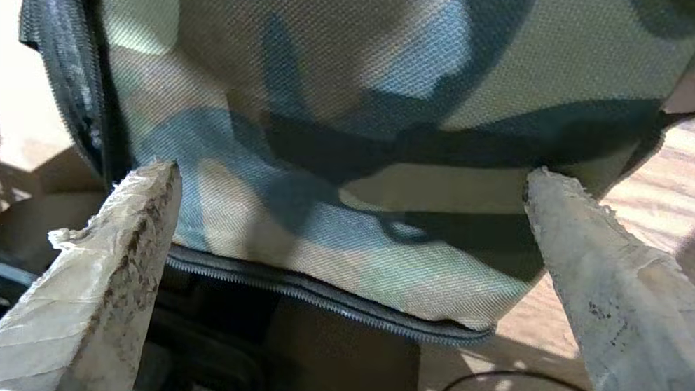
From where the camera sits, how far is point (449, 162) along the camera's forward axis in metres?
0.139

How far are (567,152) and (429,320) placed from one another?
0.091m

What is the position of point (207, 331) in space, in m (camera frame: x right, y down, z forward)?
(-0.084, 0.081, 0.263)

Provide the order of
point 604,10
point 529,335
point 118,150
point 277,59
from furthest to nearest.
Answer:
point 529,335 > point 118,150 > point 277,59 > point 604,10

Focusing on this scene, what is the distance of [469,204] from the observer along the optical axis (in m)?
0.149

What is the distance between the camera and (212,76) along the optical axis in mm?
142

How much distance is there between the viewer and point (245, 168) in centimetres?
16.5

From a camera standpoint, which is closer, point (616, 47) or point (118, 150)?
point (616, 47)

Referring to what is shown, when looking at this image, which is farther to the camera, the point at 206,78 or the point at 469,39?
the point at 206,78

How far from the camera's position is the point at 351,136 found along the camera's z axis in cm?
14.2

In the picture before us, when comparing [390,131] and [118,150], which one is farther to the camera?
[118,150]

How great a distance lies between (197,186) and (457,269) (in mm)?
105

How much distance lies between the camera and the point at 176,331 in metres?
0.255

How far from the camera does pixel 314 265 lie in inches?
7.43

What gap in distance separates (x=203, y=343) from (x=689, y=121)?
32.0 centimetres

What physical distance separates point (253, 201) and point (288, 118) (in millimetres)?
45

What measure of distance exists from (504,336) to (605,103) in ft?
1.360

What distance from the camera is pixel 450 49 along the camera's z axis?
0.371ft

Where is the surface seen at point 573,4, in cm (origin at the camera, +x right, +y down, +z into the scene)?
(4.8, -4.0, 10.0)

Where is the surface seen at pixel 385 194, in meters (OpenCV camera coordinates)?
(0.012, 0.000, 0.155)

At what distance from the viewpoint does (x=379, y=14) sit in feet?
0.376

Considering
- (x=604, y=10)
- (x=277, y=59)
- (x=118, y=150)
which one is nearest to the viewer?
(x=604, y=10)

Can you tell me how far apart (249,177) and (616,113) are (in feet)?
0.381
